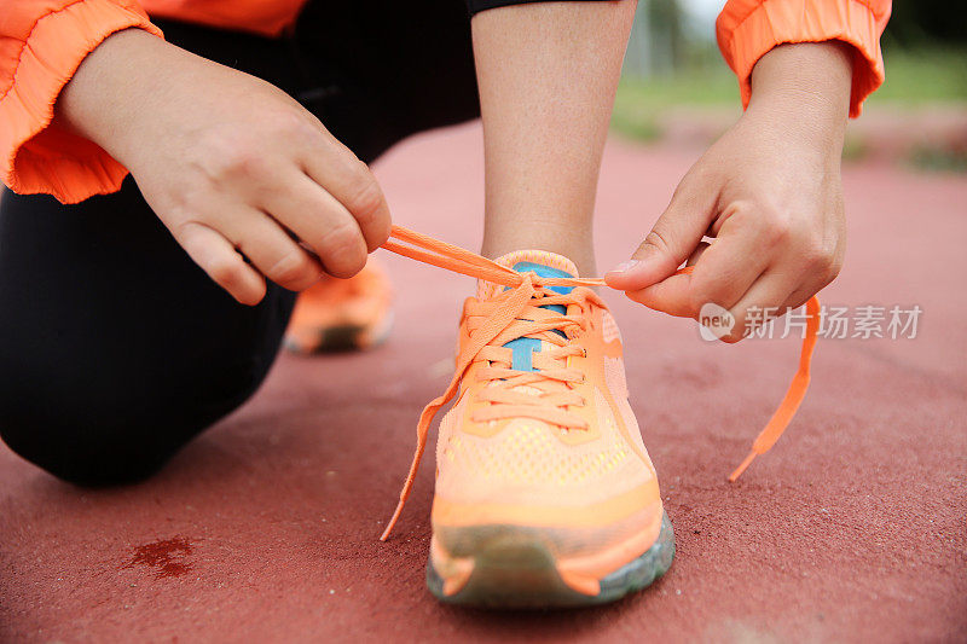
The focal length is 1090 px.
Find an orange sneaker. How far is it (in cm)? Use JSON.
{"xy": [544, 440], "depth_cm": 48.4}
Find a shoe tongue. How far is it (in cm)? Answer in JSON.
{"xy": [542, 270], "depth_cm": 53.6}
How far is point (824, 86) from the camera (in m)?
0.517
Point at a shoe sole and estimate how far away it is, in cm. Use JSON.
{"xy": [543, 579], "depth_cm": 42.9}
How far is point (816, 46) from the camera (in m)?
0.523
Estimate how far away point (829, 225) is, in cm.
49.3
